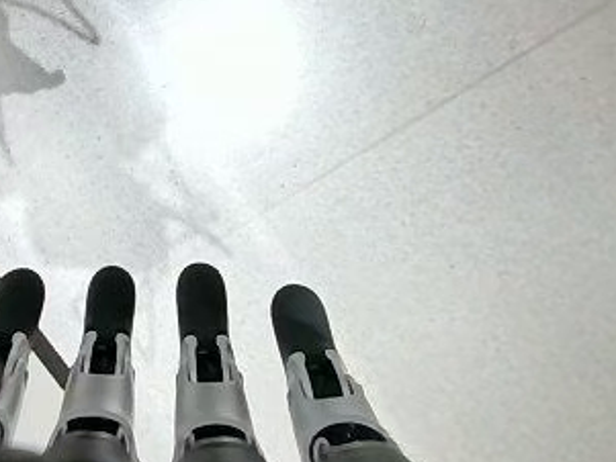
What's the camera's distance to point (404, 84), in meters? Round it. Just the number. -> 0.61
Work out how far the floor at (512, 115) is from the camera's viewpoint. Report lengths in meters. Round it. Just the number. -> 0.65
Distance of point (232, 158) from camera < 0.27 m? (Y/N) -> N
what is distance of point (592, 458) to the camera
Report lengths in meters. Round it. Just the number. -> 0.81
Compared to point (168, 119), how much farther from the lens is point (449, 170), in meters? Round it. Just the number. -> 0.10
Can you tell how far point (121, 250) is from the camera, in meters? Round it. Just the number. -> 0.58
